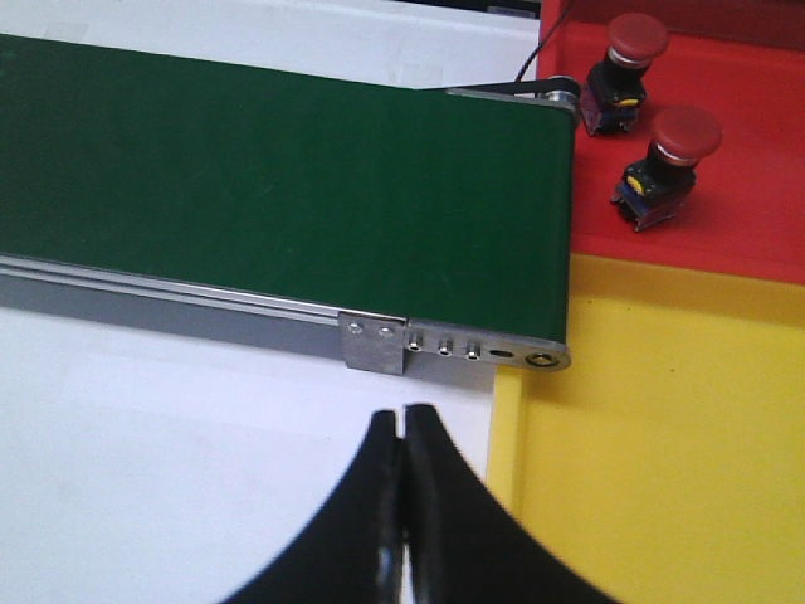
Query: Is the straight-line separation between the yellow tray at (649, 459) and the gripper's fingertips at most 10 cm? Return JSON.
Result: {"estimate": false}
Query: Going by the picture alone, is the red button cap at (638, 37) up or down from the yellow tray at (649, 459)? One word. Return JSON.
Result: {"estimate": "up"}
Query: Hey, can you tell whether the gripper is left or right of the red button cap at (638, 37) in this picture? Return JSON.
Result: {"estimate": "left"}
